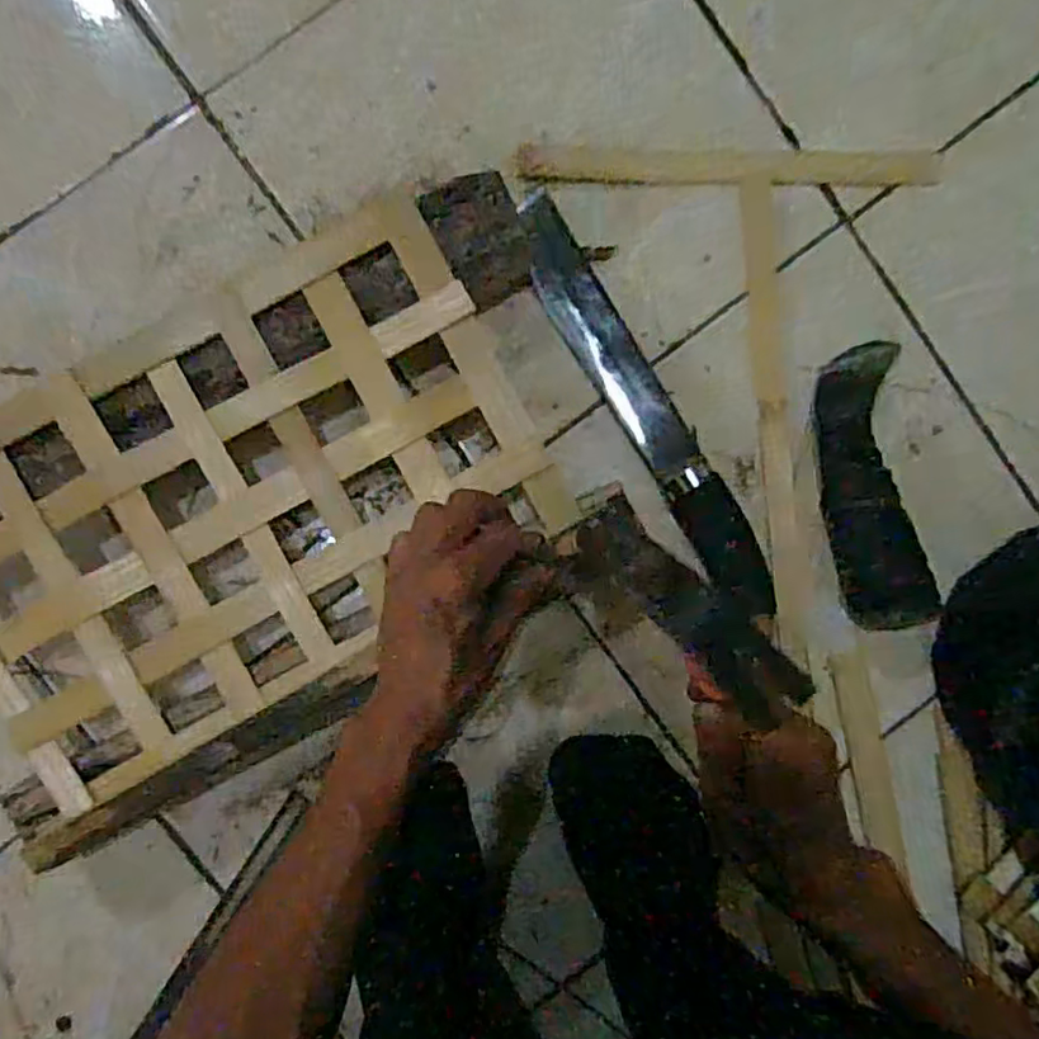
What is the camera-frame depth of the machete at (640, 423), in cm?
49.7
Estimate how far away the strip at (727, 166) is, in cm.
50.2
